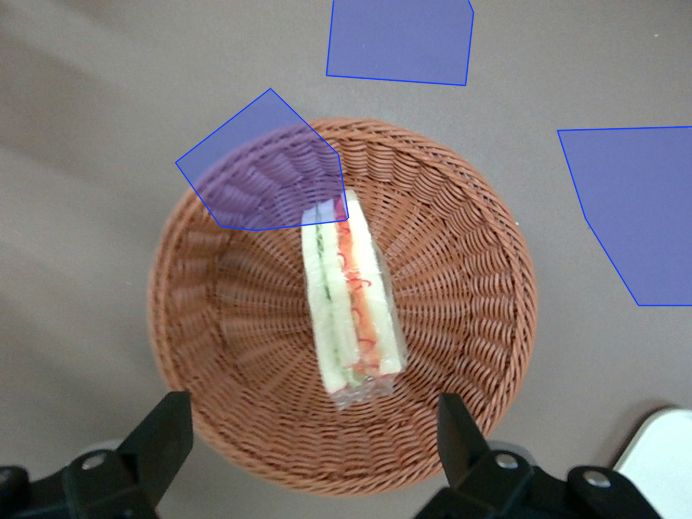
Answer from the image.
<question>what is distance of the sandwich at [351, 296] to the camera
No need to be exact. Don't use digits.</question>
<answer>twenty-six centimetres</answer>
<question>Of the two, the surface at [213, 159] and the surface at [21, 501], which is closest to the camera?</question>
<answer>the surface at [21, 501]</answer>
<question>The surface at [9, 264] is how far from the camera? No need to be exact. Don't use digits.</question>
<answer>thirty-seven centimetres</answer>
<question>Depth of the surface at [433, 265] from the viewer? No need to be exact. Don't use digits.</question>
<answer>thirty-five centimetres</answer>
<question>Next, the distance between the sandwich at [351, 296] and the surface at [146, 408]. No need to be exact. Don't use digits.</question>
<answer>twenty-five centimetres</answer>
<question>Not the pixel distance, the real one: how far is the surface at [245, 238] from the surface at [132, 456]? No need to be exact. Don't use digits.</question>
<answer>twenty-five centimetres</answer>
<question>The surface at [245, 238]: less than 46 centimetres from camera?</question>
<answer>yes</answer>
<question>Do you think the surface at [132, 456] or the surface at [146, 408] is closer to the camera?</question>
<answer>the surface at [132, 456]</answer>
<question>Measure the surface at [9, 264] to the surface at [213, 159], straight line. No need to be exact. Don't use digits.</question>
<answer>twenty-one centimetres</answer>
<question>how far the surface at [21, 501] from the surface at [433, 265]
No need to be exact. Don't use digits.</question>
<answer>twenty-nine centimetres</answer>
